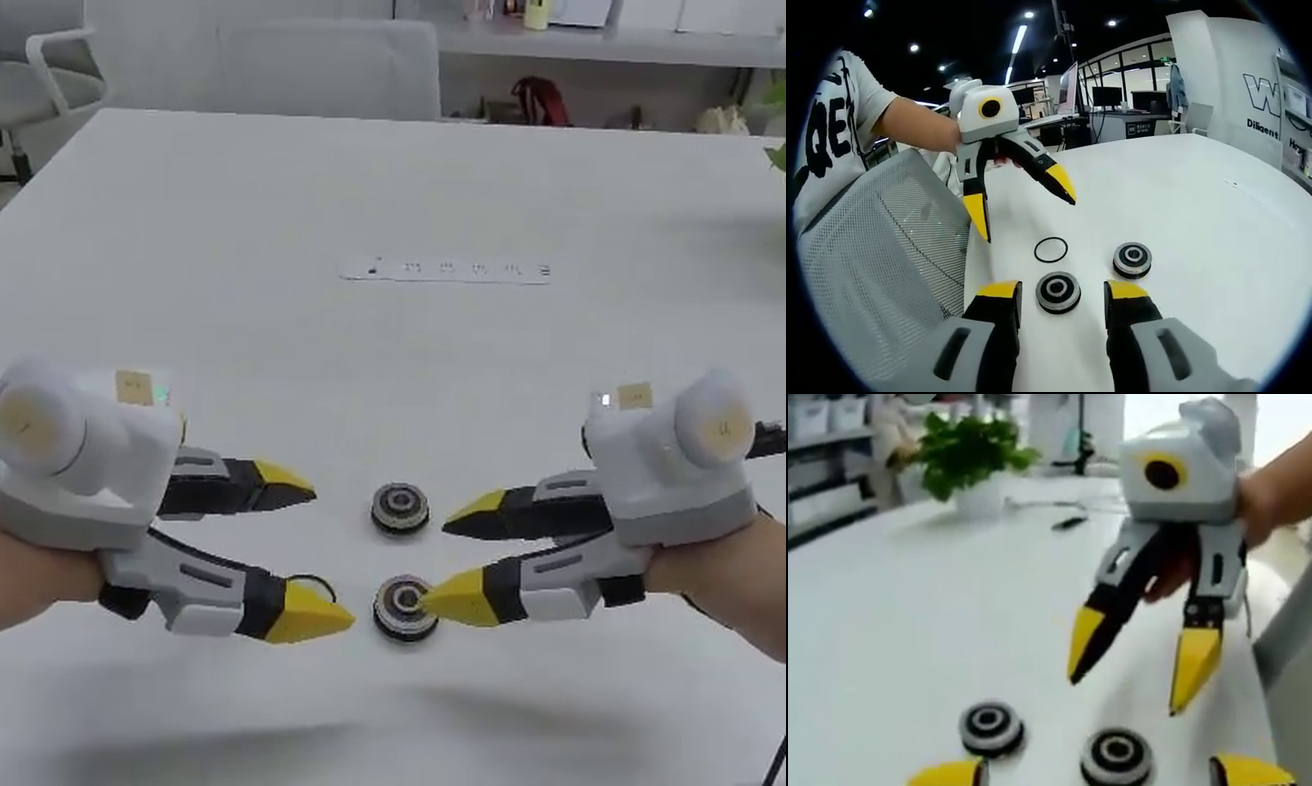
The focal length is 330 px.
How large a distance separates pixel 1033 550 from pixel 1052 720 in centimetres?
39.7

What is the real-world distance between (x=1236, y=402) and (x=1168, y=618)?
16.401 ft

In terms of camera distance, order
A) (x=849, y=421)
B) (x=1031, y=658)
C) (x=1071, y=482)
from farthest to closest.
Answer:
(x=849, y=421), (x=1071, y=482), (x=1031, y=658)

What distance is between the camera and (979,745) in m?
0.184

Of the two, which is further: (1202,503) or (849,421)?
(849,421)

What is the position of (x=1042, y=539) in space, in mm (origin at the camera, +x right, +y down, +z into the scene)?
(-16, -99, 644)

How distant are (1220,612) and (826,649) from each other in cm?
39.4

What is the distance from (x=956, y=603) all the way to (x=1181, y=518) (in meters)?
0.294

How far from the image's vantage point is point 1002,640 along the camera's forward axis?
32.2 centimetres

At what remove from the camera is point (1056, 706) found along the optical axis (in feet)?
0.772

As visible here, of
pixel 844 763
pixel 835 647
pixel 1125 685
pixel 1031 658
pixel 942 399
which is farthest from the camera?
pixel 942 399

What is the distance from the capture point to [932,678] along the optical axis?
10.61 inches

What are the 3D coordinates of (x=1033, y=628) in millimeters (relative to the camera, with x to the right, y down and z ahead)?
(-18, 39, 340)

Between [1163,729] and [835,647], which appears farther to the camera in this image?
[835,647]

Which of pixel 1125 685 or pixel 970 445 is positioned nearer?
pixel 1125 685

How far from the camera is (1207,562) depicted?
0.610 feet

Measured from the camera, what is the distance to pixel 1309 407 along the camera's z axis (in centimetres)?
308.7

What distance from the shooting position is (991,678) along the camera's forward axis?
26.8cm

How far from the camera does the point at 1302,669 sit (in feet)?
0.737

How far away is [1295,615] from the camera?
24.9 centimetres

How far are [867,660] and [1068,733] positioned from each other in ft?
0.725

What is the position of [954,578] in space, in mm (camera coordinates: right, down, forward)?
(-146, -19, 484)

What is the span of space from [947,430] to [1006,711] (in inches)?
31.53
